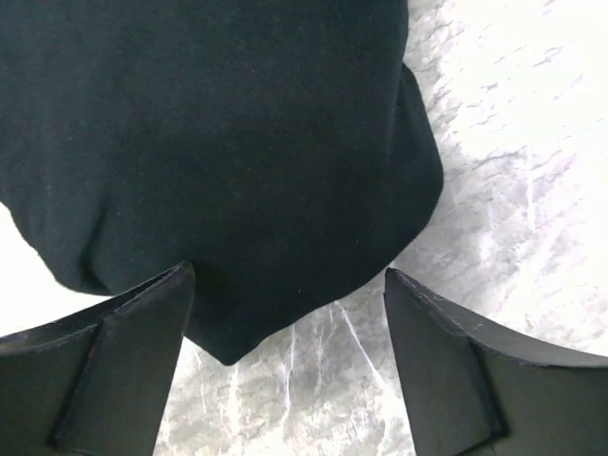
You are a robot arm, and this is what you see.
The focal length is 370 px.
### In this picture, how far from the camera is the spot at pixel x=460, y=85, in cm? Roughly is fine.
about 19 centimetres

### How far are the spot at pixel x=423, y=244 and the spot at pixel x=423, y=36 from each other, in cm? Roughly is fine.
about 10 centimetres

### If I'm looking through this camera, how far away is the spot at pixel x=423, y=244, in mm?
about 195 millimetres

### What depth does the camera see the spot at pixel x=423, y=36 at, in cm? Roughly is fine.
about 18 centimetres

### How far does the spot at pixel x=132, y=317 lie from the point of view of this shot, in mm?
about 96 millimetres

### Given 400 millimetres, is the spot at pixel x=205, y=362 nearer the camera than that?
yep

